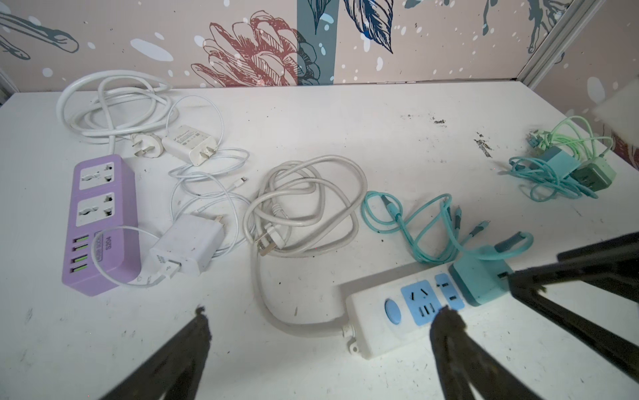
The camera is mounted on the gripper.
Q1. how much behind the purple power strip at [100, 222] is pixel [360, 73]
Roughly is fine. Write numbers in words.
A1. thirty-one centimetres

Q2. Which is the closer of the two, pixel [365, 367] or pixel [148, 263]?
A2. pixel [365, 367]

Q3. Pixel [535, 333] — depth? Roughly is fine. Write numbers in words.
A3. twenty-four centimetres

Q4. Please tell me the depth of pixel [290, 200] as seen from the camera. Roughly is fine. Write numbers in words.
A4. thirty-one centimetres

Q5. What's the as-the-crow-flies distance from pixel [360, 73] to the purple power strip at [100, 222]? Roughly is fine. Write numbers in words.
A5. fifty-five centimetres

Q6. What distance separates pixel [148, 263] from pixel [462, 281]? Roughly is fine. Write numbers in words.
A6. thirty-three centimetres

